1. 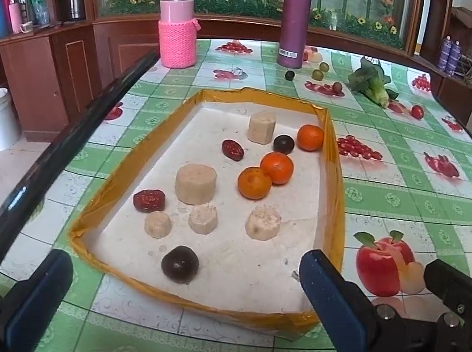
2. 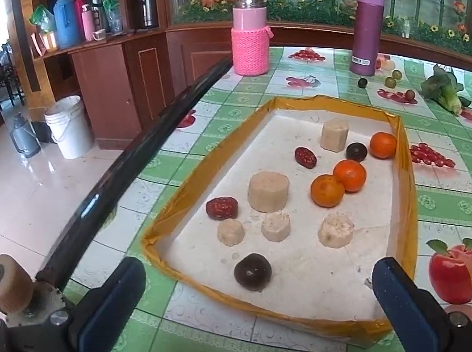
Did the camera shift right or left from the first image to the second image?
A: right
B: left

B

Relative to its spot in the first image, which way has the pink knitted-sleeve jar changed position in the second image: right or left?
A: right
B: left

A

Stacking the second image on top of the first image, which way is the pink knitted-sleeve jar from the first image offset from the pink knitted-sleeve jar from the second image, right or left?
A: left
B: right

A

